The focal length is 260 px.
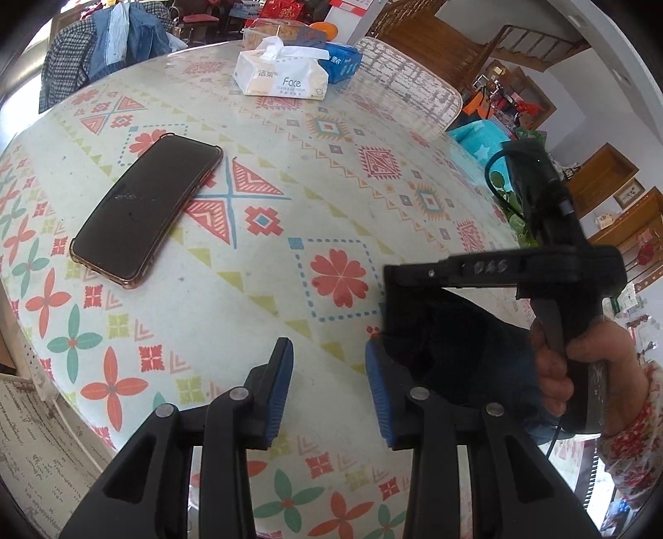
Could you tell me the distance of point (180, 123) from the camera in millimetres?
222

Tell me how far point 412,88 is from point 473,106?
187.8cm

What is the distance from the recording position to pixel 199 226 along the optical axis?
7.26 inches

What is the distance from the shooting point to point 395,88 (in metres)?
0.62

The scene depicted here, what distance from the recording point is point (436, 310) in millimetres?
177

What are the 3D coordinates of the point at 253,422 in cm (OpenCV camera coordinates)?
(-2.4, 4.5, 6.9)

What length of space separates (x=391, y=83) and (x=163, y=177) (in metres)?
0.77

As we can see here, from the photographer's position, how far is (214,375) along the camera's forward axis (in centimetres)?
14.5

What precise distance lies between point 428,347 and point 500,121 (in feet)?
9.94

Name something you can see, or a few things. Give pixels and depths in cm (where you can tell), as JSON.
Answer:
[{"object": "phone", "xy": [145, 211], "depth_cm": 15.7}, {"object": "black pants", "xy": [463, 352]}]

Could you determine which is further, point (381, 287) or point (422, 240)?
point (422, 240)

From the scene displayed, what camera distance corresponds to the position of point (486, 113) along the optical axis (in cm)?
180.7

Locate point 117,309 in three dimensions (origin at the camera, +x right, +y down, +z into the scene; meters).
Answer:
(-0.147, 0.021, 0.131)

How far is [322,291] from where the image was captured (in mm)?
206

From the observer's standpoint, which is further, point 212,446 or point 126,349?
point 126,349

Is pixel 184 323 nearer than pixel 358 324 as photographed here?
Yes

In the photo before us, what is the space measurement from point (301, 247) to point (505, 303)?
0.33m

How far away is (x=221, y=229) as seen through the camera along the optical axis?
191mm
